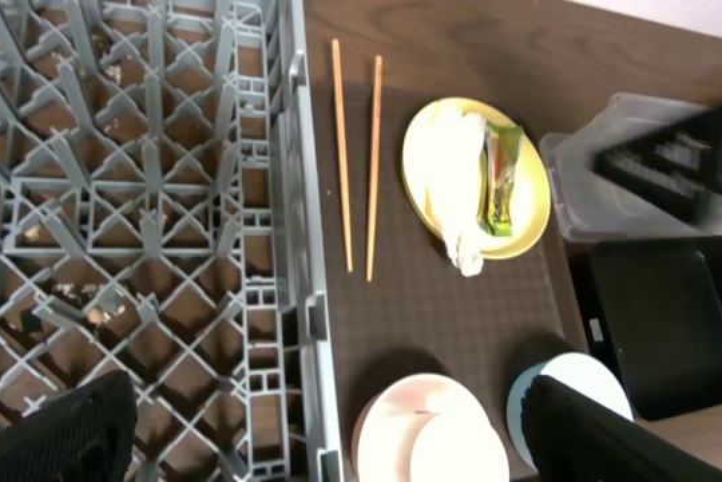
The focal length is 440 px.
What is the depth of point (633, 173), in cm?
25.8
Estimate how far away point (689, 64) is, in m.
0.706
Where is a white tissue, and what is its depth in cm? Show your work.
Pixel: (456, 138)
Edge pixels: (428, 191), (477, 192)
Size in pixels = √((477 − 428)² + (192 − 191)²) = 49 px
Physical size ≈ 5.2 cm
Depth = focal length × physical size ÷ size in pixels = 440 × 5.2 ÷ 49 = 46.7 cm
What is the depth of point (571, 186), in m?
0.510
